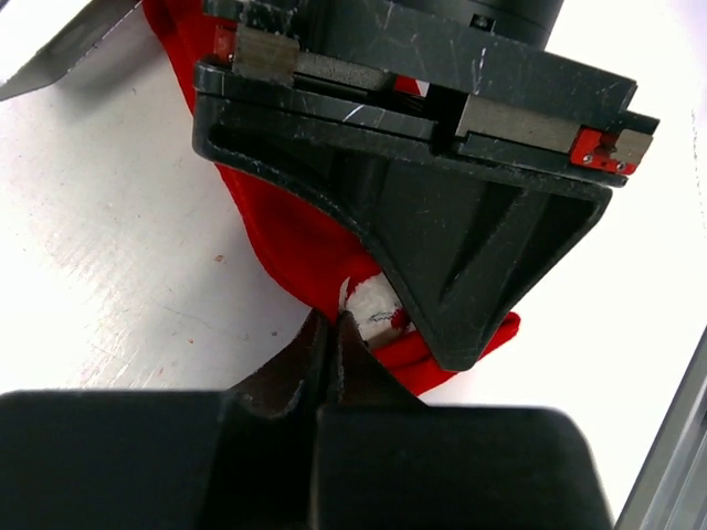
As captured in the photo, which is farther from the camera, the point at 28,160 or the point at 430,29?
the point at 28,160

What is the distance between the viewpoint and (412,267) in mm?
116

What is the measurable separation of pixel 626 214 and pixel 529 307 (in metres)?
0.079

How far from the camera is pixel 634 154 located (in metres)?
0.093

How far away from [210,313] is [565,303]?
0.158 meters

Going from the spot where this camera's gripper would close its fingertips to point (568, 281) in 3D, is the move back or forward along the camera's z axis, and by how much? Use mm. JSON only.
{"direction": "forward", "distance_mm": 52}

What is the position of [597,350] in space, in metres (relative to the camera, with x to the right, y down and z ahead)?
(0.120, 0.041, 0.210)

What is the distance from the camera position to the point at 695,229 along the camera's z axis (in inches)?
9.43

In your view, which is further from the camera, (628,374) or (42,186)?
(628,374)

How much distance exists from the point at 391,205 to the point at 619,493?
215 millimetres

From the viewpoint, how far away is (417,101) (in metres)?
0.097

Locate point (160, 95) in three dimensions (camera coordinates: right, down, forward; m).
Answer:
(-0.059, -0.054, 0.133)

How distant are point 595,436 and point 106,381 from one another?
0.216 metres

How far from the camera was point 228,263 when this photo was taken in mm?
142

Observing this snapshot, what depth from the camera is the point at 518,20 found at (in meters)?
0.085

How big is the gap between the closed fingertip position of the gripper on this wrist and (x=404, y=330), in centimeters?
2.6

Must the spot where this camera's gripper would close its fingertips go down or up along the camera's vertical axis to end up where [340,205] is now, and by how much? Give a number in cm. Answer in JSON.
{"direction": "up", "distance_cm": 3.1}

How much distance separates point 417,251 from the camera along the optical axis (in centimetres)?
11.3

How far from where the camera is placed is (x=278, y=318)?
14.9 cm

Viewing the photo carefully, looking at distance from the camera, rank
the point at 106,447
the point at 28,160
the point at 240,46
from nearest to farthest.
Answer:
1. the point at 106,447
2. the point at 240,46
3. the point at 28,160

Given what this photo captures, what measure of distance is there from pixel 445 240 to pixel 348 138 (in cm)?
4.3

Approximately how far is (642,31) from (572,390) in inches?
7.31

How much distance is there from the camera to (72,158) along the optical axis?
12.4cm

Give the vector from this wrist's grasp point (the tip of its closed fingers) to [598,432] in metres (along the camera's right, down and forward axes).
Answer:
(0.128, 0.064, 0.062)

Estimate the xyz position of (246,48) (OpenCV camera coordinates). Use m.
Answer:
(-0.017, -0.035, 0.067)

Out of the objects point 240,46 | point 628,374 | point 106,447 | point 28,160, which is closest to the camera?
point 106,447

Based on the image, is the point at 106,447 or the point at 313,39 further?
the point at 313,39
